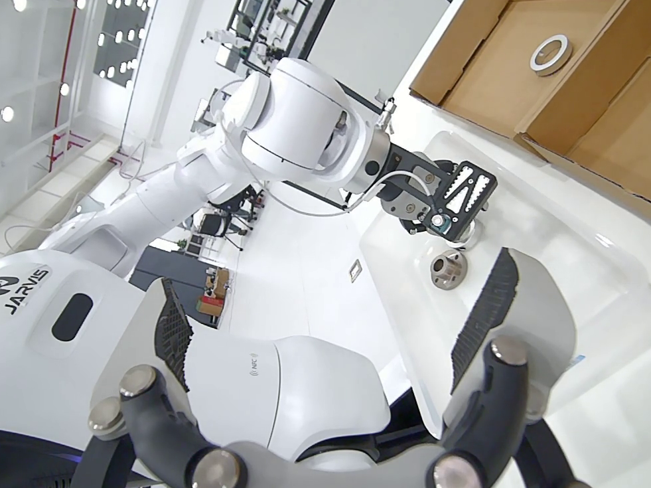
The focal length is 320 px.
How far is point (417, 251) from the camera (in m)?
0.51
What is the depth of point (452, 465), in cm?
5.6
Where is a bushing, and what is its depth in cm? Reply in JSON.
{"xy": [448, 268], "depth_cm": 41.4}
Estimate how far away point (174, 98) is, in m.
5.56
